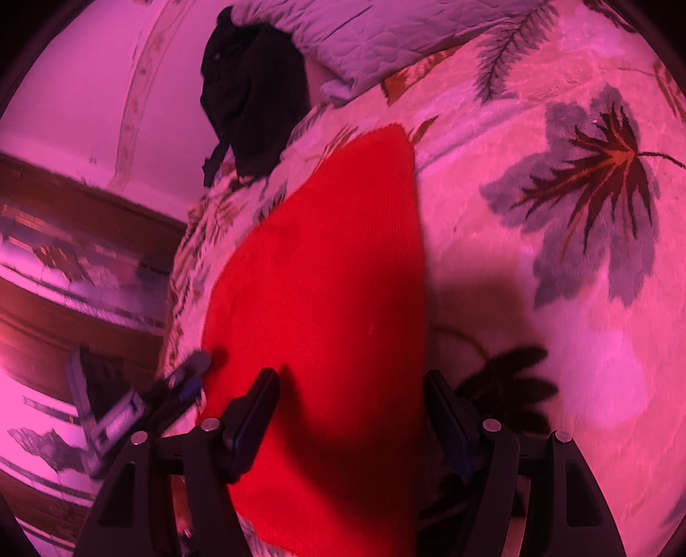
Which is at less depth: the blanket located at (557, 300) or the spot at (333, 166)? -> the blanket located at (557, 300)
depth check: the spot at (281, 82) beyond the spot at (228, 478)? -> yep
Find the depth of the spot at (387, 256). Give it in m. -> 0.138 metres
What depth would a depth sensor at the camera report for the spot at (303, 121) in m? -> 0.403 metres
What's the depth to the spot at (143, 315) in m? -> 0.990 metres
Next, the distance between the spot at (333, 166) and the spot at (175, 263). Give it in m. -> 0.764 metres
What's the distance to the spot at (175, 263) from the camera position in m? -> 0.723 metres
